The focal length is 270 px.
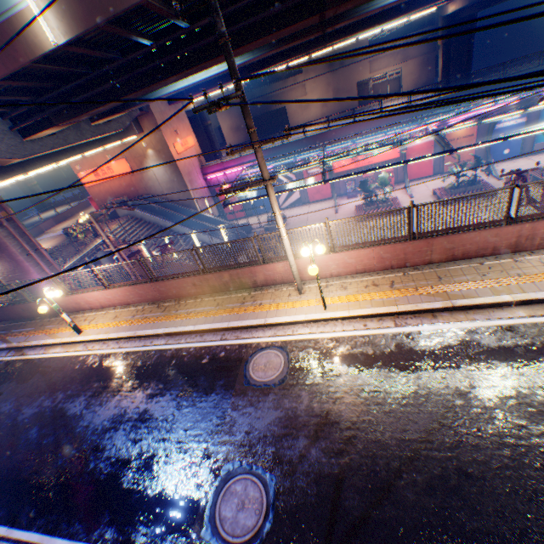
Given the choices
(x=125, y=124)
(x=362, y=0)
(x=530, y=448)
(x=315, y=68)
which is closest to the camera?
(x=530, y=448)

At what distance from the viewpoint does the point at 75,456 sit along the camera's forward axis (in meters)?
7.34

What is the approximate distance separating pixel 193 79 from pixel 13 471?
19686mm

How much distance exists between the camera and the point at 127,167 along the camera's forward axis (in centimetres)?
2877

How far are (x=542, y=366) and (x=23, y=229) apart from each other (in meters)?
21.4

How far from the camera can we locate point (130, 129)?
973 inches

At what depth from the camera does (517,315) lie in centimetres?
687

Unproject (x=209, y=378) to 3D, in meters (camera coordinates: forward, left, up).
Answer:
(8.13, 1.87, -3.19)

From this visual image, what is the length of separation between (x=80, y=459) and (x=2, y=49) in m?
9.98

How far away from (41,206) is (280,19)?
59176 mm

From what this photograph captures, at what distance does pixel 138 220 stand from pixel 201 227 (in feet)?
19.8

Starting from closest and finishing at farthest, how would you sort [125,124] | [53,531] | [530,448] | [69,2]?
[530,448]
[53,531]
[69,2]
[125,124]

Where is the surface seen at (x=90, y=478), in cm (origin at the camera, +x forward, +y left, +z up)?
(669, 446, -509)

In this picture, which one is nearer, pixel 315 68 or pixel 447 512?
pixel 447 512

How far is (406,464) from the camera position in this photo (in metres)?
5.11

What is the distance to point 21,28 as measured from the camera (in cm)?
895

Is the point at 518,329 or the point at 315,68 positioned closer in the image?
the point at 518,329

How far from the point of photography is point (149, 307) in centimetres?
1210

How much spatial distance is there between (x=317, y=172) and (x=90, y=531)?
30.7 m

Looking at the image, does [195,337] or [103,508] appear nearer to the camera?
[103,508]

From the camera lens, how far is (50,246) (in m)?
26.4

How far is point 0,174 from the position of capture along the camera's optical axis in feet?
48.7

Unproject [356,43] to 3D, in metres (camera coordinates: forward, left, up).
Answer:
(38.88, -12.09, 32.62)
